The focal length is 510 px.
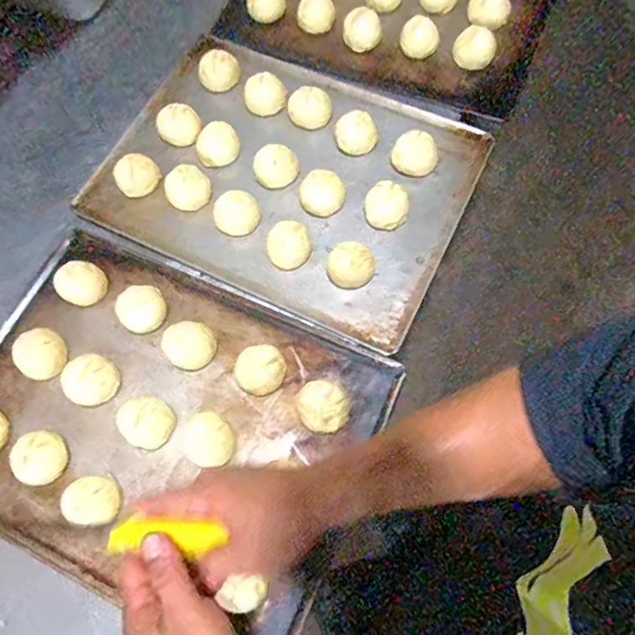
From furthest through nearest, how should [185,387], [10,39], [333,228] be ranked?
[10,39]
[333,228]
[185,387]

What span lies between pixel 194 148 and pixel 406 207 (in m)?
0.289

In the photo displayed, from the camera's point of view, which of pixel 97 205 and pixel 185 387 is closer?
pixel 185 387

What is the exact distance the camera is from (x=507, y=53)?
2.246 ft

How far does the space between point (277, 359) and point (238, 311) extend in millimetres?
86

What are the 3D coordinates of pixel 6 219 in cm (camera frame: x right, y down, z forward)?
(-41.6, -13.1, 68.8)

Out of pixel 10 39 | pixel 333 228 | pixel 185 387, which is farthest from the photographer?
pixel 10 39

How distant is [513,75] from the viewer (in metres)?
0.665

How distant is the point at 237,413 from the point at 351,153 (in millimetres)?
357

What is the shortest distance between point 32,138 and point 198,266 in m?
0.323

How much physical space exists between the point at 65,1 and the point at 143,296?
1.632ft

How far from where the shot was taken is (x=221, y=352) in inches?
23.09

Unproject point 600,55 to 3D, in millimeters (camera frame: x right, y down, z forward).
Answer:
(282, -261, 514)

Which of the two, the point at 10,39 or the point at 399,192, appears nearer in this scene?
the point at 399,192

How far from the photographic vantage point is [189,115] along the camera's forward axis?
67.1 cm

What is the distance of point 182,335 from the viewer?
1.841 feet

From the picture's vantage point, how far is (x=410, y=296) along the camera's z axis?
1.947 ft

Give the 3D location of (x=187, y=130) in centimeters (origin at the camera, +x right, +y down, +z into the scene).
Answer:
(-16.9, -24.4, 67.0)

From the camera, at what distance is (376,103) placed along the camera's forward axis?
69.0cm

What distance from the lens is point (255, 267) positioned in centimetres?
61.7

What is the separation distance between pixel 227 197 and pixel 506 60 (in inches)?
16.37

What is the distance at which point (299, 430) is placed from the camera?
55.1cm

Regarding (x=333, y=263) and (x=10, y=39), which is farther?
(x=10, y=39)
